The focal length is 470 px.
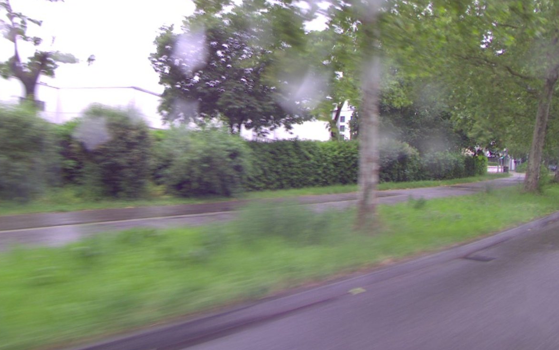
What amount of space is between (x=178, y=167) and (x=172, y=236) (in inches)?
298

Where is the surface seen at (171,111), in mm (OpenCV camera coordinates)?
(-5494, -3107, 23302)

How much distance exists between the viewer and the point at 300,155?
23.7m

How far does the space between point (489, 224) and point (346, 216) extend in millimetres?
3278

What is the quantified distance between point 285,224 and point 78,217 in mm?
5080

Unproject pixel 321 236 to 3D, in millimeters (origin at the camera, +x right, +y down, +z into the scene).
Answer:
(725, 1049, 8497)

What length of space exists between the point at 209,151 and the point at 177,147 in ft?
4.75

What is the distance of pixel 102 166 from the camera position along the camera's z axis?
12955 millimetres

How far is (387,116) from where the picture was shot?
1523 inches

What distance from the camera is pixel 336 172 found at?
26.1m

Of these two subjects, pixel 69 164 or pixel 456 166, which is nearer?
pixel 69 164

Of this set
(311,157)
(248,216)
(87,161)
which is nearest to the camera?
(248,216)

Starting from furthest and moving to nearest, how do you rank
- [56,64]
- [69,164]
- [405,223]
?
[56,64], [69,164], [405,223]

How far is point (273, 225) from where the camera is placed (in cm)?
848

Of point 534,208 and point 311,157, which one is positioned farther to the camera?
point 311,157

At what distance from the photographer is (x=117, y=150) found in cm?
1288

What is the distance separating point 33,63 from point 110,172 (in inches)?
248

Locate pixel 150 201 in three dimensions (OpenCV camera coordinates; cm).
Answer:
(-385, 76, 1371)

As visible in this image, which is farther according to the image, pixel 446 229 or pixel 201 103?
pixel 201 103

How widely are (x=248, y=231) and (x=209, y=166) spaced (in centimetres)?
828

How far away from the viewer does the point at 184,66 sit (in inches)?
866

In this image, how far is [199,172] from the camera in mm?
14881

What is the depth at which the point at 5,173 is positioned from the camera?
35.2 ft
